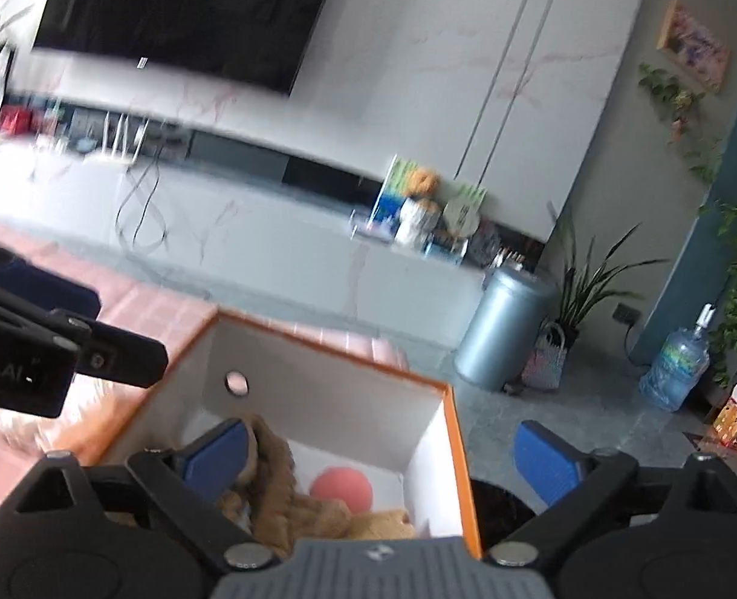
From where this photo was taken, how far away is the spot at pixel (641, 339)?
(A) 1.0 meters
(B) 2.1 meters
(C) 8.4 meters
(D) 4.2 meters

(B)

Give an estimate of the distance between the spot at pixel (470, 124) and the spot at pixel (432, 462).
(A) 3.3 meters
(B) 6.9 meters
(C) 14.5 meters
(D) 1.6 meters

(D)

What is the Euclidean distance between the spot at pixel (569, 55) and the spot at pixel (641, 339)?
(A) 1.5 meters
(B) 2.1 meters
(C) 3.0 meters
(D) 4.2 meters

(A)

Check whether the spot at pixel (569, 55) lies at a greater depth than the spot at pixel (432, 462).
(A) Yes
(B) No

(A)

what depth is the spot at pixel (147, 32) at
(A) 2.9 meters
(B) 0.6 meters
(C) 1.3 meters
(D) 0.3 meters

(C)

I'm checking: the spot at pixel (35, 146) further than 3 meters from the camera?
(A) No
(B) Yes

(A)

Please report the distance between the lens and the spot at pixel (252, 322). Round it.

0.4 meters

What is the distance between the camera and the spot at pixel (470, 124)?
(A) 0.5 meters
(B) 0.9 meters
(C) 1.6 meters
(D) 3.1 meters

(C)

